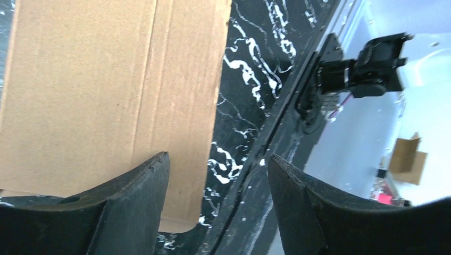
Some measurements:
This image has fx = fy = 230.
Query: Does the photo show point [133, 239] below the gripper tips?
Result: Yes.
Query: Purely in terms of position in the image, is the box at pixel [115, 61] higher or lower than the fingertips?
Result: In the image, the box at pixel [115, 61] appears higher than the fingertips.
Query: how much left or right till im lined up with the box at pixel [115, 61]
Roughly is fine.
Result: Estimate: 68 mm left.
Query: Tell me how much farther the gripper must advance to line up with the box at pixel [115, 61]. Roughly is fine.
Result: 50 mm or so.
